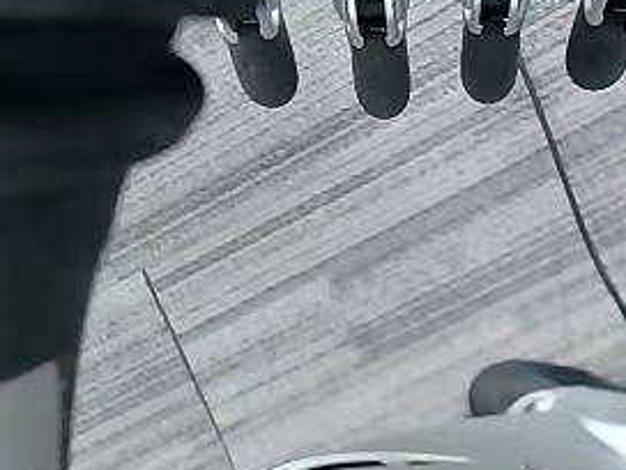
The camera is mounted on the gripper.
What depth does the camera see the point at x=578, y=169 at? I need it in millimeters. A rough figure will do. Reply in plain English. Measured from the camera, the point at x=578, y=169 is 572mm away.
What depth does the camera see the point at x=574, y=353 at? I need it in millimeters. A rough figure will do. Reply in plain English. Measured from the camera, the point at x=574, y=353 is 565mm away.
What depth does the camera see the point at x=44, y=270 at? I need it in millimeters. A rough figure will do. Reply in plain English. Measured from the camera, the point at x=44, y=270 is 62mm away.
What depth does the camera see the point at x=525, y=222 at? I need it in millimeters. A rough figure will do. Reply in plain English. Measured from the camera, the point at x=525, y=222 is 580mm away.
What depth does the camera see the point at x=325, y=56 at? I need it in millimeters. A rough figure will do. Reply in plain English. Measured from the camera, the point at x=325, y=56 is 636mm away.
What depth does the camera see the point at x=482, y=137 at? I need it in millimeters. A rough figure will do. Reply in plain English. Measured from the camera, the point at x=482, y=137 is 593mm away.
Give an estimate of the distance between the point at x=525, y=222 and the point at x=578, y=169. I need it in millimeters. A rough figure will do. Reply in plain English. The Euclidean distance from the point at x=525, y=222 to the point at x=578, y=169 measures 59mm.
